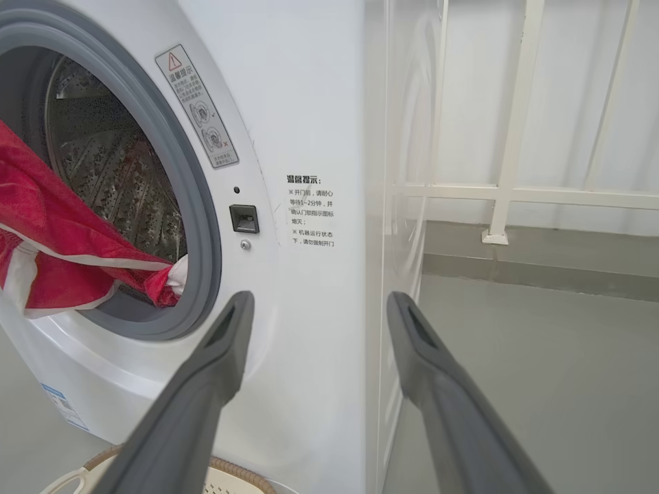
Query: How far is the spot at x=583, y=387 from me, looking through this camera (metres)? Round it.
Result: 0.64
Query: I'd like the distance from the camera to the drum at x=114, y=151. Report lengths in metres. Round it.
Result: 0.56
Query: The white railing at x=516, y=137 closer than 0.6 m to the lens?
Result: No.
Query: the depth at the spot at x=25, y=407 (metres)? Round it.
Result: 0.64
Query: What's the front-to-back distance from the spot at x=75, y=38 to the spot at x=255, y=437, relative to the camera (metres)? Round it.
Result: 0.13
Query: Am I right that the spot at x=297, y=20 is closer to the camera than the spot at x=638, y=461, or not?
Result: Yes.
Query: What depth does the camera see the spot at x=143, y=345 at (metres)? Round it.
Result: 0.38
